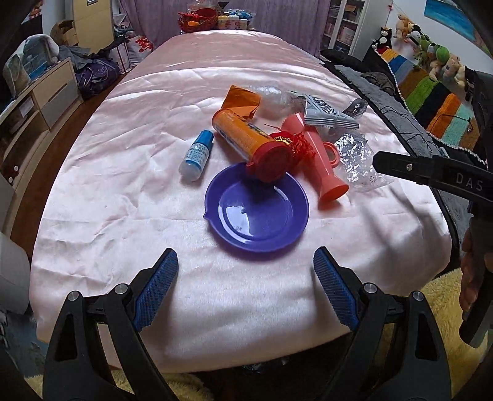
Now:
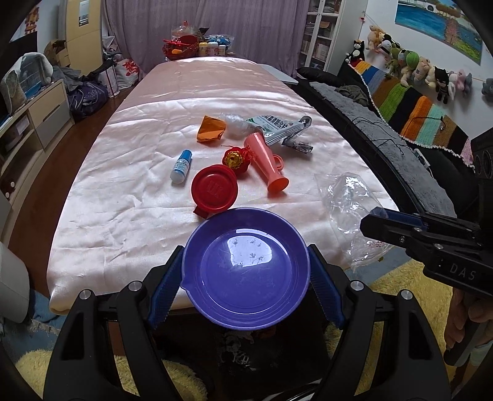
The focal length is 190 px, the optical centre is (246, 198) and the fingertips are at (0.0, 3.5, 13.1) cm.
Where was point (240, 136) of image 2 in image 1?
[277, 115]
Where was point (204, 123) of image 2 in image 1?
[231, 95]
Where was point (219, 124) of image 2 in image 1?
[251, 98]
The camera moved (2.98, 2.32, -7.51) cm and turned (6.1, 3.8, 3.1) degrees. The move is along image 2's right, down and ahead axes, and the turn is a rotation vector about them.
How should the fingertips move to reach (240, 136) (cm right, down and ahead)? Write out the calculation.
Match in image 1: (277, 115)
Lens distortion: too large to triangulate
Depth: about 31.4 cm
Right of the camera: about -1.2 cm
Down from the camera: about -10.7 cm
From the fingertips = (right, down, depth) - fingertips = (-1.2, -10.7, 31.4) - (0.0, 3.5, 13.1) = (-1.2, -14.2, 18.3) cm
Is that point where the fingertips would close? no
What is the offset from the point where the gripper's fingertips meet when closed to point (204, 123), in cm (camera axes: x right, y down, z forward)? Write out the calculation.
Match in image 1: (231, 95)
Lens distortion: too large to triangulate
Depth: about 28.6 cm
Right of the camera: about -6.8 cm
Down from the camera: about -12.1 cm
From the fingertips = (right, down, depth) - fingertips = (-6.8, -12.1, 28.6) - (0.0, 3.5, 13.1) = (-6.8, -15.6, 15.5) cm
Is that point where the fingertips would close? no
